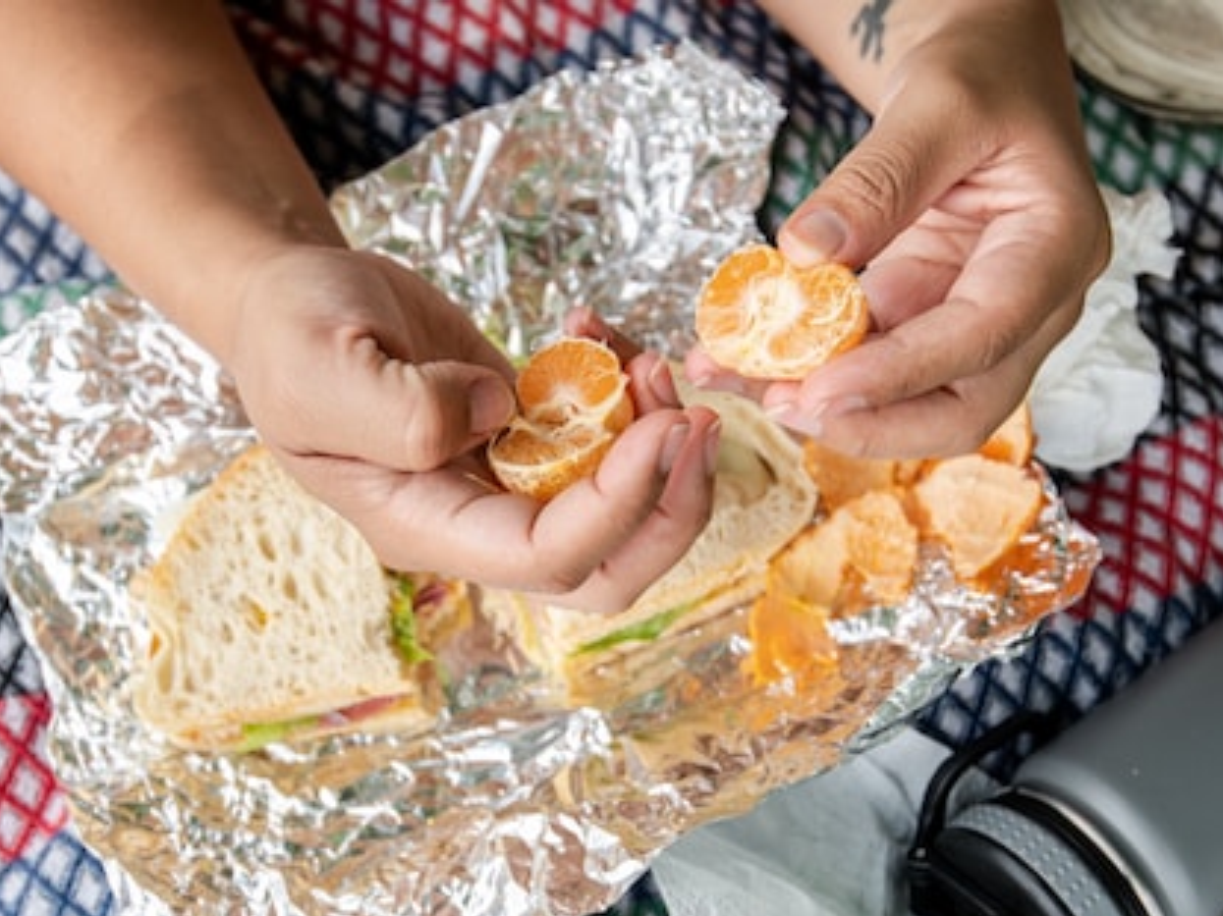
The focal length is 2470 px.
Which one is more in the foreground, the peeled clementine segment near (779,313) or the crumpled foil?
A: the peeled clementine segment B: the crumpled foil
A: the peeled clementine segment
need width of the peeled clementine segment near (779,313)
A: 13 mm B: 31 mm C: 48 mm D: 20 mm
C: 48 mm
